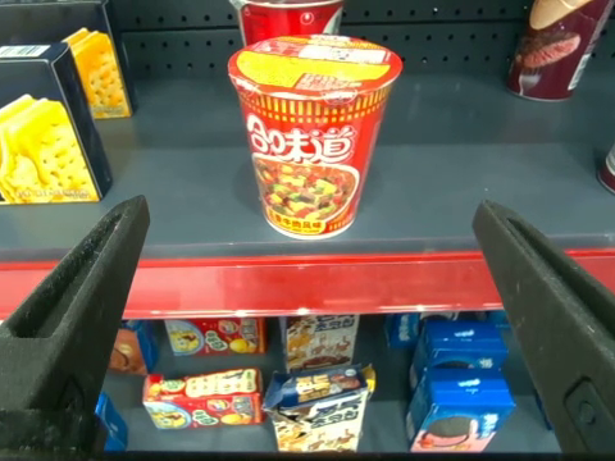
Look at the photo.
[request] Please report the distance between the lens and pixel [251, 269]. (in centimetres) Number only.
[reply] 24.8
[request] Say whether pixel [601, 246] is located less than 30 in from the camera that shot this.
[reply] Yep.
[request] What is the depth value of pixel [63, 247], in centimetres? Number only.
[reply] 24.4
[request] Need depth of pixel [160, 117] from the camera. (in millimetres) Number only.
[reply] 378
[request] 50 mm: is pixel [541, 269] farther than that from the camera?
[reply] Yep.
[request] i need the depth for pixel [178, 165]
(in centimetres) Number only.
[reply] 31.6
